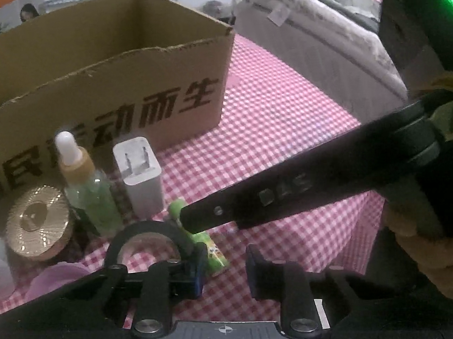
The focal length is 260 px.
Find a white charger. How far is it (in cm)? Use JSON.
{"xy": [135, 157], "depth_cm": 17.9}
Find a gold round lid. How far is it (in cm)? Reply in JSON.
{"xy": [39, 227], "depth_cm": 14.2}
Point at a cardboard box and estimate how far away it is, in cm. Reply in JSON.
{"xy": [107, 69], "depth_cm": 14.3}
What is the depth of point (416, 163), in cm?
6.6
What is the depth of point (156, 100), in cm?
19.3
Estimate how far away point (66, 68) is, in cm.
28.8
